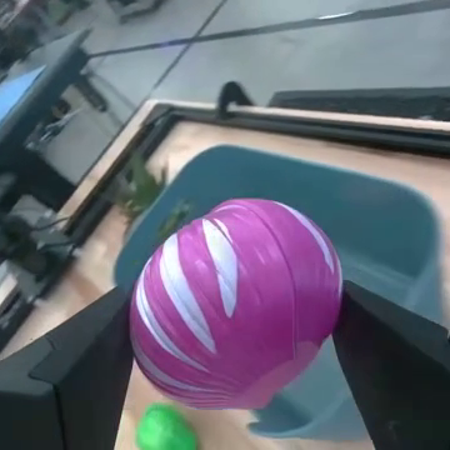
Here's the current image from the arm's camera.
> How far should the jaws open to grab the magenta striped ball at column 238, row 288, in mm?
50 mm.
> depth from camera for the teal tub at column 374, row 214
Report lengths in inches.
12.7 in.
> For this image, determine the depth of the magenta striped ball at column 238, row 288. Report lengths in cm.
7.9 cm.
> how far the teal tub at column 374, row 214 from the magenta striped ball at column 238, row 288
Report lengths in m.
0.279 m.
